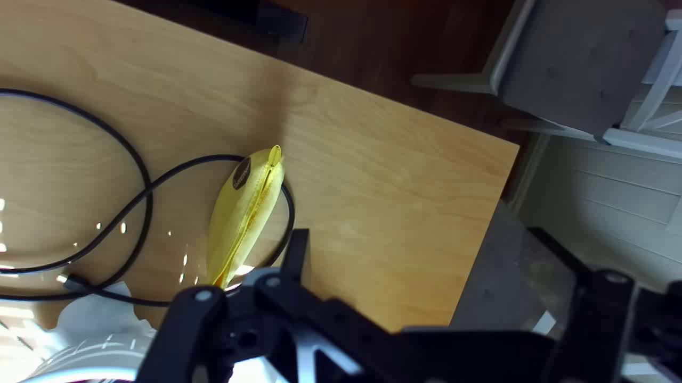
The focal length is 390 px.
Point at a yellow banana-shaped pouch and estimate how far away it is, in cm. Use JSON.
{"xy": [226, 215], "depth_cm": 50.2}
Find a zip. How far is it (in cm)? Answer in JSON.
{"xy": [252, 215], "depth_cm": 49.2}
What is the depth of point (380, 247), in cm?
62.5
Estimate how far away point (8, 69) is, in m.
0.426
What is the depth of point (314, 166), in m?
0.557
